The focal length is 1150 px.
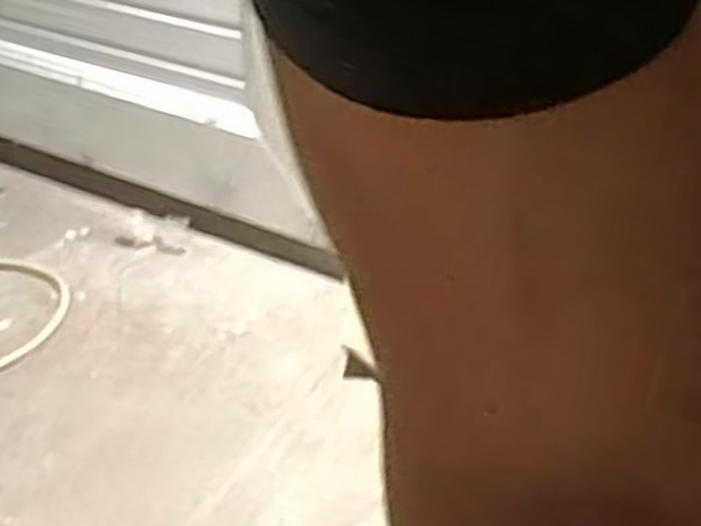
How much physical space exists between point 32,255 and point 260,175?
0.258 metres

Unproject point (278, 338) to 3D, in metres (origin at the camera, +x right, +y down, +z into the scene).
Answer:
(-0.063, 0.066, 1.000)

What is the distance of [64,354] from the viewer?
1013 mm

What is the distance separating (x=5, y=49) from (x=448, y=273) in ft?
3.656

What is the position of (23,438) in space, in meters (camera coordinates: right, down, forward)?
(-0.261, 0.141, 0.902)

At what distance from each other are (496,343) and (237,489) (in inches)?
24.59

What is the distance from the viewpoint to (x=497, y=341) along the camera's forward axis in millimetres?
251

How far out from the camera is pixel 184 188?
3.804ft

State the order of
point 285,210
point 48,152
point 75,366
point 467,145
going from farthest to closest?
1. point 48,152
2. point 285,210
3. point 75,366
4. point 467,145

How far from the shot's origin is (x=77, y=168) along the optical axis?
1.253 m

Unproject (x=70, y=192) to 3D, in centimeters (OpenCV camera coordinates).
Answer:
(-31.1, -7.8, 125.8)

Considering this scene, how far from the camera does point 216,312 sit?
41.24 inches

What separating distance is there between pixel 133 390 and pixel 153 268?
0.659 ft

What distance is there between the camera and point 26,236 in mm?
1199

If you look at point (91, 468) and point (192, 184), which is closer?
point (91, 468)

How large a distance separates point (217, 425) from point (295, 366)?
0.296 ft

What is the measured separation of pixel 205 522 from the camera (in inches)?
32.23

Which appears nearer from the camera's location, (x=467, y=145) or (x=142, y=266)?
(x=467, y=145)

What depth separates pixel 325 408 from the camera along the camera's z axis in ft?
3.019

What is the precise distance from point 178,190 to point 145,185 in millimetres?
45

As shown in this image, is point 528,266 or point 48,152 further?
point 48,152

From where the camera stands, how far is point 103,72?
121.1 cm

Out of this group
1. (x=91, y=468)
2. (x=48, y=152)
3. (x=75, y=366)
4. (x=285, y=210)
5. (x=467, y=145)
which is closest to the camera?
(x=467, y=145)
